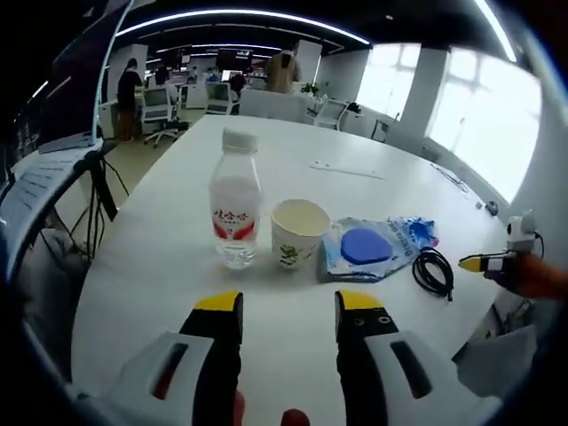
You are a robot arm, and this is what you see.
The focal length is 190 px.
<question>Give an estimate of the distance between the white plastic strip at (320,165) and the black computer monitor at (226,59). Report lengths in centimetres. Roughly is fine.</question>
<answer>312 cm</answer>
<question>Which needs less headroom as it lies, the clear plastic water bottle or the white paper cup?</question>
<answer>the white paper cup</answer>
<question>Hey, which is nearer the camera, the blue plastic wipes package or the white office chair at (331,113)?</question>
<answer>the blue plastic wipes package</answer>
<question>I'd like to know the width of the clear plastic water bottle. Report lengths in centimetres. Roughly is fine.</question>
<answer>5 cm</answer>
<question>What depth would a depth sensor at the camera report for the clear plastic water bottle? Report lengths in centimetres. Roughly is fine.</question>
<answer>16 cm</answer>
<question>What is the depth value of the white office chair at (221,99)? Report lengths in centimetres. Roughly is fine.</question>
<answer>224 cm</answer>
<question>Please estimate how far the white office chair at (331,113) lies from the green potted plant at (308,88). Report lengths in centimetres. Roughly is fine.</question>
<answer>121 cm</answer>
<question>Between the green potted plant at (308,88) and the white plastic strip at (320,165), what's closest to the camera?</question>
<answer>the white plastic strip</answer>
